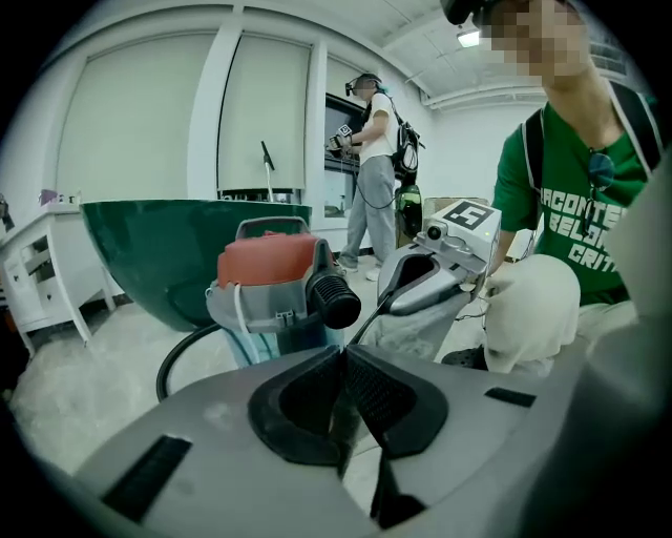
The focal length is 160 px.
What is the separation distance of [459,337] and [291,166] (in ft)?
5.787

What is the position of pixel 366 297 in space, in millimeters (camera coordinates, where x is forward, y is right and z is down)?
(965, 178, 182)

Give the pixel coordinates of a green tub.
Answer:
[158, 247]

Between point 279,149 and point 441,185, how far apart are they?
99.98 inches

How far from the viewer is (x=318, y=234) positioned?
4.766 feet

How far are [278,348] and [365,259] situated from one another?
1.540 metres

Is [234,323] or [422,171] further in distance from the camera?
[422,171]

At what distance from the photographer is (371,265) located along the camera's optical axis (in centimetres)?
153.0

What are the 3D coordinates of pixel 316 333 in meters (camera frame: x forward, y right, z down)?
(0.262, -0.038, 0.113)

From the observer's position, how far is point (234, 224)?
559 millimetres

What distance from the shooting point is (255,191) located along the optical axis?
1.222 m

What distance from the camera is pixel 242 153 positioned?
1.045 m

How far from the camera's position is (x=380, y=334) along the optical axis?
127mm

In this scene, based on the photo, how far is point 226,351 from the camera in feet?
1.658

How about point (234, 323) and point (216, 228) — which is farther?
point (216, 228)

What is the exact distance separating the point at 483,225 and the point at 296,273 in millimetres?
260

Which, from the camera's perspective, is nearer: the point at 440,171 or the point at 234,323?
the point at 234,323

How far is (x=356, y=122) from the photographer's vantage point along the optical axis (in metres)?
1.569
